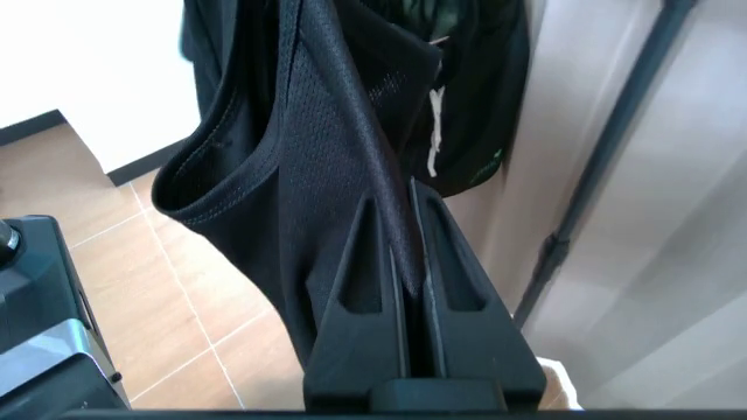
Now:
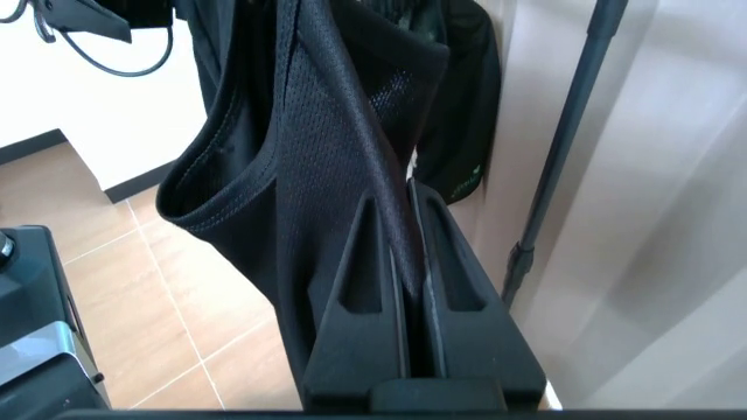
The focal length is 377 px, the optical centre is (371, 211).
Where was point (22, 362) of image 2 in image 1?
[38, 362]
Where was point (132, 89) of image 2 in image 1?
[132, 68]
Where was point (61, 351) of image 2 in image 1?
[76, 351]
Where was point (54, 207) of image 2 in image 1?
[55, 190]
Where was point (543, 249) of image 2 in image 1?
hidden
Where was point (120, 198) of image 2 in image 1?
[123, 181]
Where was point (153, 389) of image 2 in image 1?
[164, 374]
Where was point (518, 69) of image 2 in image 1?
[550, 47]
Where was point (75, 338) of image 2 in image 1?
[90, 337]
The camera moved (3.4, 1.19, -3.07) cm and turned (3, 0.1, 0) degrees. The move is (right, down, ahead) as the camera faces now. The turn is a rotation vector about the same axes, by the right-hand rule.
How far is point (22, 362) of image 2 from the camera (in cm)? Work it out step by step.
Same point in image 1: (38, 362)
Lens distortion: small
Corrected for the turn = (38, 362) rotated by (-3, -0.1, 0) degrees = (29, 386)
Shift in y = 386 - 362 = 24 px
Pixels from centre = 386 - 211 = 175 px
Depth = (focal length × move down - pixels from centre × move ahead) / shift = (377 × 1.19 - 175 × (-3.07)) / 24 = (448.63 - (-537.25)) / 24 = 985.88 / 24 = 41.1 cm
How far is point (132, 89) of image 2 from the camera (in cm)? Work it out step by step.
Same point in image 1: (132, 68)
Lens distortion: small
Corrected for the turn = (132, 68) rotated by (-3, -0.1, 0) degrees = (135, 90)
Shift in x = 135 - 132 = 3 px, too small to triangulate
Depth ≈ 165.7 cm
